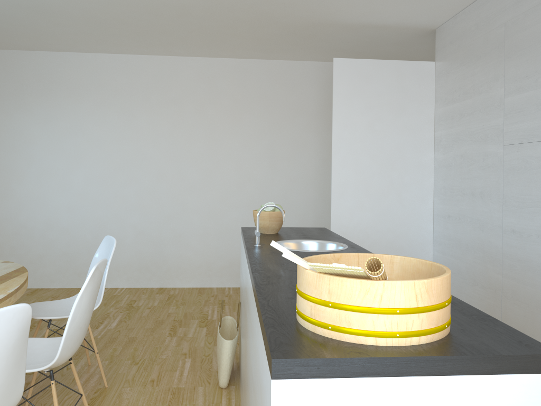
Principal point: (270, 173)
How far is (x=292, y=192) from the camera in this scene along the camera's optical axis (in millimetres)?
5583

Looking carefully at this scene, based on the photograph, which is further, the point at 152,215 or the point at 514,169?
the point at 152,215

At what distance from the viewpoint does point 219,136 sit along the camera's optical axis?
5512 mm

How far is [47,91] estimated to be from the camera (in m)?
5.35

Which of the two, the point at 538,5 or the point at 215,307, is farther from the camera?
the point at 215,307

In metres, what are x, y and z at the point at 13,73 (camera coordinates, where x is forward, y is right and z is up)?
(5.31, -2.92, 1.13)

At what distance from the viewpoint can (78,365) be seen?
3198mm

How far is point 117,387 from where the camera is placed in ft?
9.40

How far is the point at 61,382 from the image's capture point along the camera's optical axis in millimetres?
2926

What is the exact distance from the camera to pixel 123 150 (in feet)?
17.8

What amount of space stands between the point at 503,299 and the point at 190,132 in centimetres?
366

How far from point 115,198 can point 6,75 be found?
6.07 feet

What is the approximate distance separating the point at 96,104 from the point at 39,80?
685mm

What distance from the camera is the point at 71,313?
2.01m

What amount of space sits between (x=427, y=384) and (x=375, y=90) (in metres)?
3.61

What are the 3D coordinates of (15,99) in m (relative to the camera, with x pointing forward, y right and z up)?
(5.31, -2.90, 0.84)

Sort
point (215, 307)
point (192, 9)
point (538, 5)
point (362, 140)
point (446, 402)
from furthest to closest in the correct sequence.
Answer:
point (215, 307) > point (362, 140) > point (192, 9) > point (538, 5) > point (446, 402)

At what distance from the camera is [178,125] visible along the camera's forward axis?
17.9ft

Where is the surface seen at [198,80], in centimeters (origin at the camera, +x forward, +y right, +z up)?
(550, -84, 110)

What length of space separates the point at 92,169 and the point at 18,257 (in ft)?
4.22

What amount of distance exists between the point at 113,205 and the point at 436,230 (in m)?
3.52

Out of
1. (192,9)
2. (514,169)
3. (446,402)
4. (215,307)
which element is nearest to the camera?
(446,402)

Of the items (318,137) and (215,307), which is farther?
(318,137)
